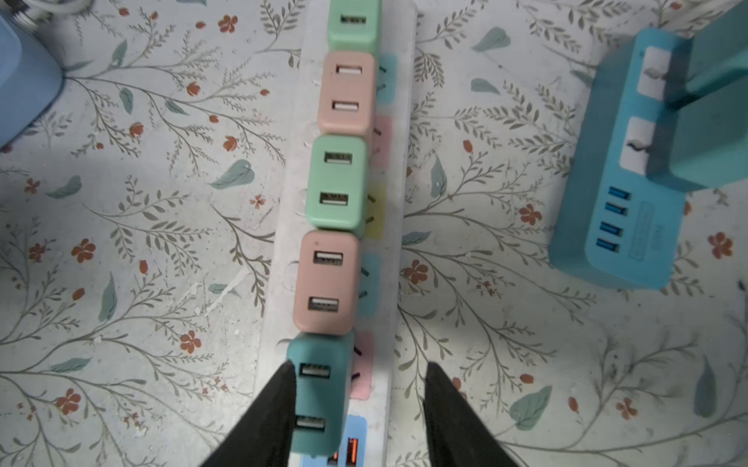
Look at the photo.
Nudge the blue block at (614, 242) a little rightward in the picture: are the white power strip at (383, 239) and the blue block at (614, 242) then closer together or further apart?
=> further apart
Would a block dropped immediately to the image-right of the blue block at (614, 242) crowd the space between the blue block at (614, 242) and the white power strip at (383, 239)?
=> no
